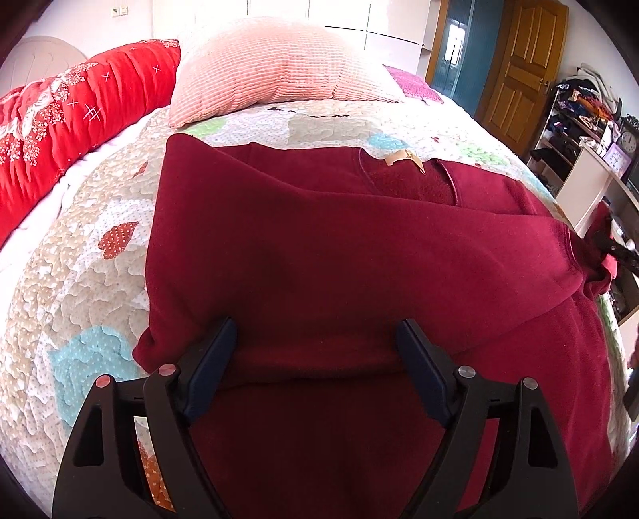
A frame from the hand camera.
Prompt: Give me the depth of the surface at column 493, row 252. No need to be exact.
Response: approximately 15 centimeters

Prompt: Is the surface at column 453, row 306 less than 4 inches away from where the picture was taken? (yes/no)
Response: no

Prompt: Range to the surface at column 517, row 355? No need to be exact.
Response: approximately 11 centimeters

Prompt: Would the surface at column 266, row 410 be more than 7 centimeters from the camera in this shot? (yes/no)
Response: yes

